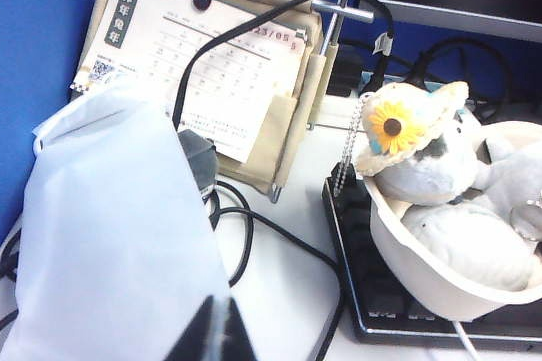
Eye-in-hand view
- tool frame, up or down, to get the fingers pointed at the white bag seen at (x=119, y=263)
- down
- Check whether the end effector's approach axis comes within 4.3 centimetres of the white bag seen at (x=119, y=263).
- no
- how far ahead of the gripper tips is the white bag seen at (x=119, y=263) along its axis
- 9.0 centimetres
